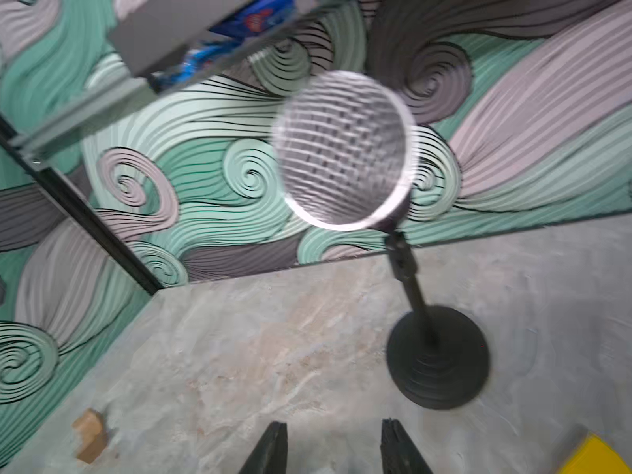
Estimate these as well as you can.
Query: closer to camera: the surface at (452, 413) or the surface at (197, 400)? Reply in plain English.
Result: That would be the surface at (452, 413).
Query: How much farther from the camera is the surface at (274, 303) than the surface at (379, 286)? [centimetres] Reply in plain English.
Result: Around 6.1 cm deeper.
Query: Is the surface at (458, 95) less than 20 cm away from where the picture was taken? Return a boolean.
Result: false
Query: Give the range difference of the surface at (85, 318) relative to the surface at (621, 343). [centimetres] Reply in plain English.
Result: By about 40.9 cm.
